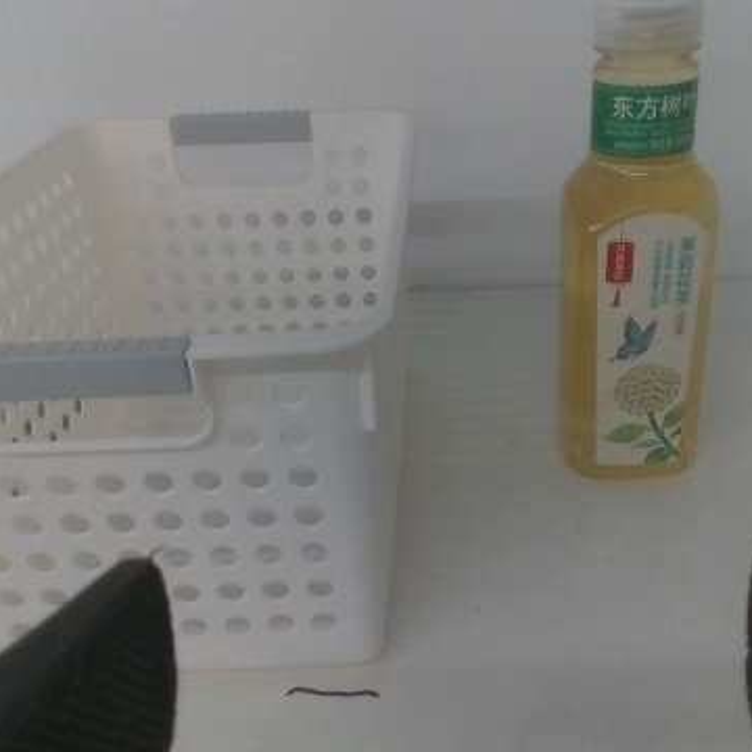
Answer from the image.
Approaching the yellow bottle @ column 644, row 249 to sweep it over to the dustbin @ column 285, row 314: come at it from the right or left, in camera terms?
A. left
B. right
B. right
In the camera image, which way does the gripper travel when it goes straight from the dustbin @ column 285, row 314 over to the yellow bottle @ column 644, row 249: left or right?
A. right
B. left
A. right
